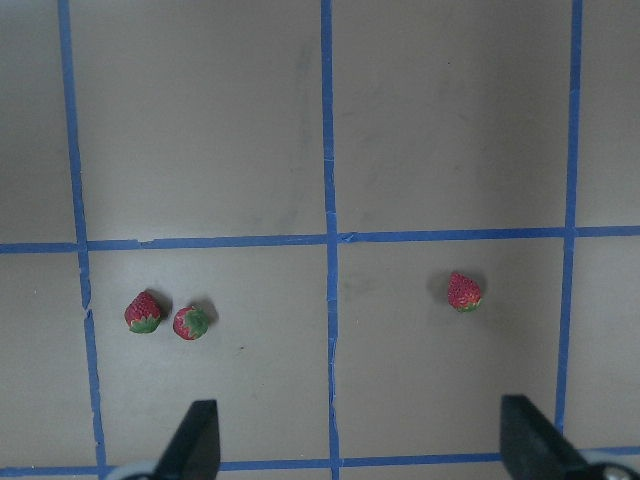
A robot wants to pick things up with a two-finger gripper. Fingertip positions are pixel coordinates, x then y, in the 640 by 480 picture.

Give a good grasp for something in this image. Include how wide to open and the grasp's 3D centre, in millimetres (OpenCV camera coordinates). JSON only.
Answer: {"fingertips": [[442, 312], [476, 270]], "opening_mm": 53, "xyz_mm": [137, 50, 459]}

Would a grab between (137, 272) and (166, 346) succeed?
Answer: Yes

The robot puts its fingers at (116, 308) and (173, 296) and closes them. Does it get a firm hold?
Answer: Yes

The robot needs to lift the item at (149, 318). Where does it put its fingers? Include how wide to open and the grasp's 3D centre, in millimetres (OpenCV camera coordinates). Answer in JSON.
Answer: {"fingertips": [[131, 277], [164, 343]], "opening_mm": 73, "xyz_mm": [-170, 68, 455]}

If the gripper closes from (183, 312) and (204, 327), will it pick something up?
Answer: No

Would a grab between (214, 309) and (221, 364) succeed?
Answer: No

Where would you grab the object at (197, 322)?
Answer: [[172, 302], [214, 336]]

